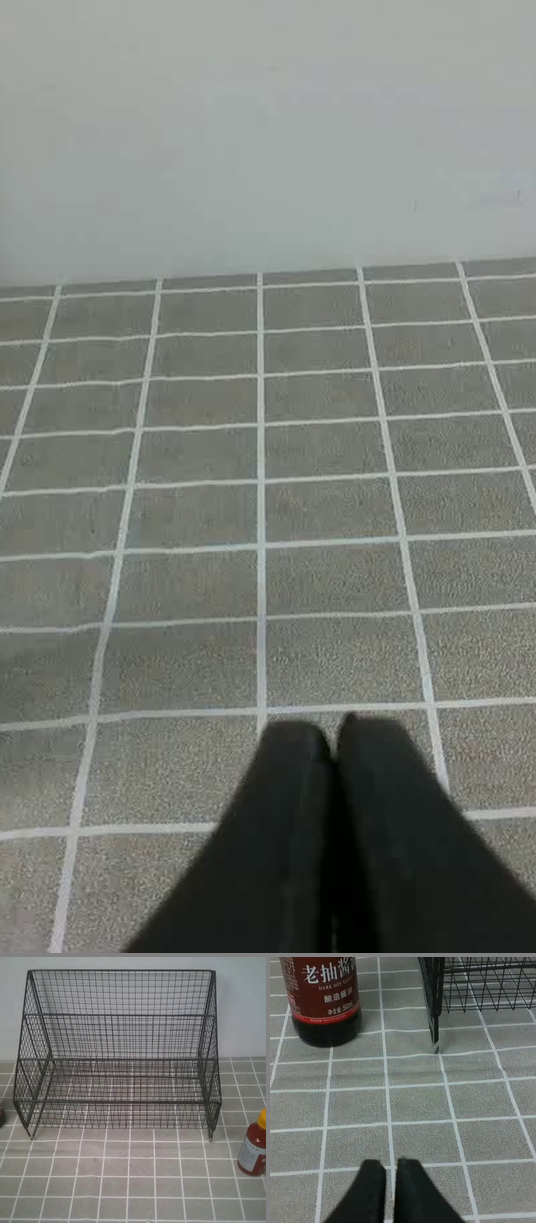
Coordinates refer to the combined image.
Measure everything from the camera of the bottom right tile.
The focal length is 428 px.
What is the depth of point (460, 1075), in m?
0.353
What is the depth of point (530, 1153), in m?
0.290
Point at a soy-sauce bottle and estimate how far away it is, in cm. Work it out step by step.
Position in the image: (322, 987)
Endpoints: (283, 978), (356, 971)
Size in pixels = sqrt((356 - 283)^2 + (978 - 971)^2) = 73 px
Real size ≈ 6.0 cm
Depth = focal length * real size / size in pixels = 428 * 6.0 / 73 = 35.2 cm
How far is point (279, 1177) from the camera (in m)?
0.284
